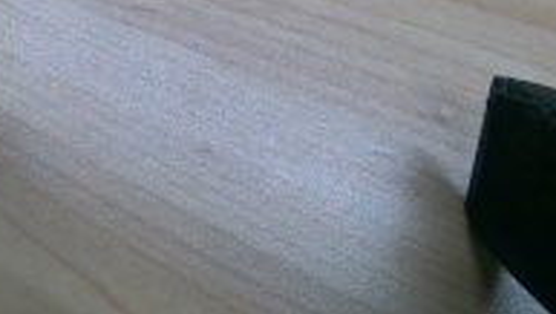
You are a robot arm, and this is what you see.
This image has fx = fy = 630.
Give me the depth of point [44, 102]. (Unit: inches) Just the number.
4.0
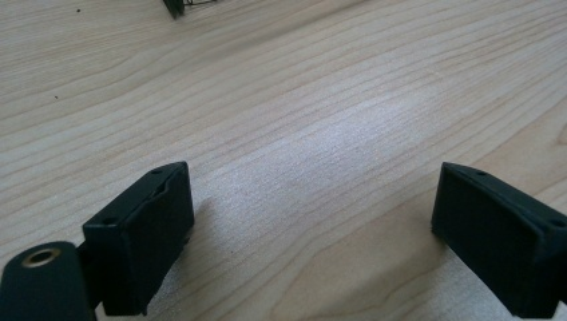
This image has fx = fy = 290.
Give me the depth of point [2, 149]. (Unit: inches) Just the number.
4.5
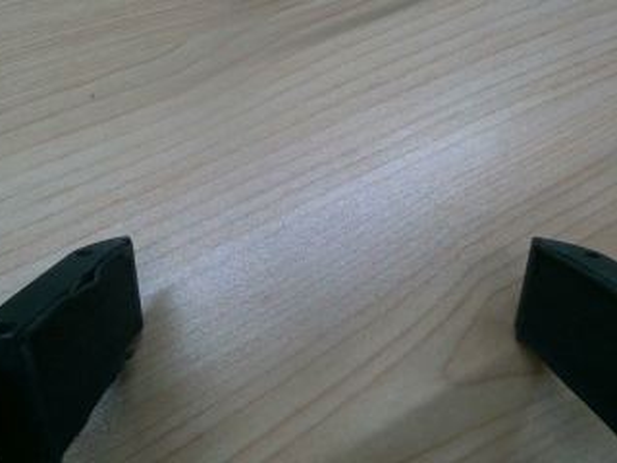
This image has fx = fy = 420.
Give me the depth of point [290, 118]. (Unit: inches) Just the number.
5.0
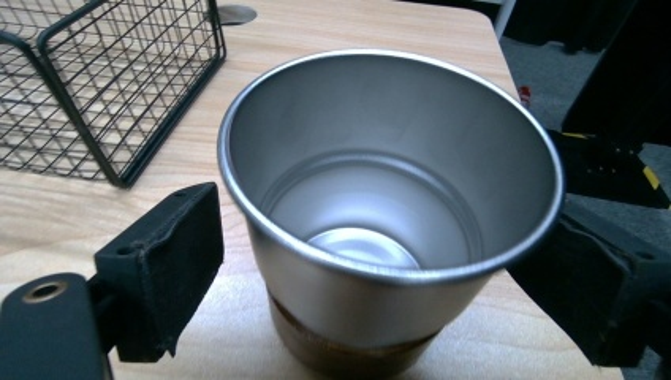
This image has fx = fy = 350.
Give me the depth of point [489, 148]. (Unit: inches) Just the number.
3.9
